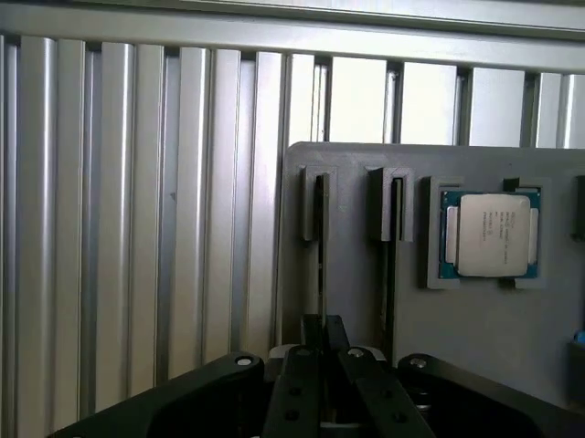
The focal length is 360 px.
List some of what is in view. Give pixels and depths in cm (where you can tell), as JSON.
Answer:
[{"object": "ram", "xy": [321, 246]}, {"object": "processor", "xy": [489, 235], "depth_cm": 18.0}, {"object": "grey holder plate", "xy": [476, 328], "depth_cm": 19.5}]

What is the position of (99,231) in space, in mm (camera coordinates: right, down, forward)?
(-102, 4, 189)

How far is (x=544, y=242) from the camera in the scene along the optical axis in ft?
0.608

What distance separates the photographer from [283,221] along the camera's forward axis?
19.3 cm

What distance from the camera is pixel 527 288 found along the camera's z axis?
19.6 cm

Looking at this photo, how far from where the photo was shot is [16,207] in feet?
0.612

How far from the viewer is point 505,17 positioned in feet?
0.646

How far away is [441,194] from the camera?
0.594ft

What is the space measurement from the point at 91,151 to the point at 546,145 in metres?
0.251

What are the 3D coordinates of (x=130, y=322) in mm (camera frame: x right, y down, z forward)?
(-87, 54, 192)

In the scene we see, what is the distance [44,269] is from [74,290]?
0.062ft

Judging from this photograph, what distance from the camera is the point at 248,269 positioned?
0.196 meters

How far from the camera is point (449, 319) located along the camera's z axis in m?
0.194

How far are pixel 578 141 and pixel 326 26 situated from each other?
6.22 inches

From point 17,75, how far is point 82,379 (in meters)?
0.164
